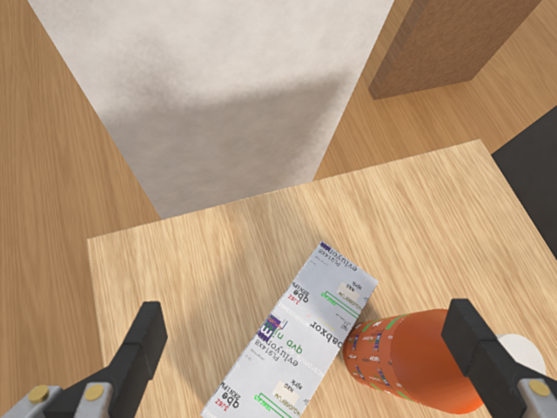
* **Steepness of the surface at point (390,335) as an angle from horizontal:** 90°
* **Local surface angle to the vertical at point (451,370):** 27°
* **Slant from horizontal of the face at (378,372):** 90°
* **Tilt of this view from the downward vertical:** 23°
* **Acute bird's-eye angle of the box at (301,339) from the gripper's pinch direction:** 54°
